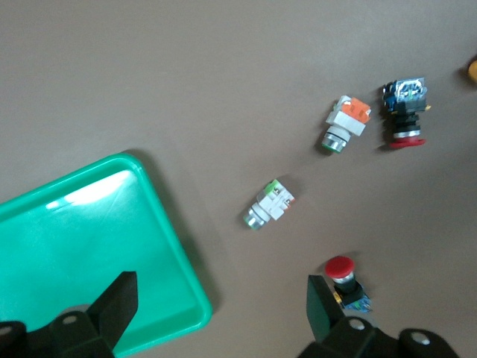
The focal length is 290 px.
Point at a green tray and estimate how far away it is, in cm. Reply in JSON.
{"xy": [95, 224], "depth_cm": 37.6}
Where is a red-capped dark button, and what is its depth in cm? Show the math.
Location: (340, 266)
Endpoints: (325, 267), (354, 267)
Apparent size = 354 − 325 = 29 px
Physical size ≈ 3.7 cm
Depth = focal length × physical size / apparent size = 290 × 3.7 / 29 = 37.0 cm
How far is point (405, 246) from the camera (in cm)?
39.2
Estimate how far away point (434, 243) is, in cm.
39.2
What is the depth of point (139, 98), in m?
0.35
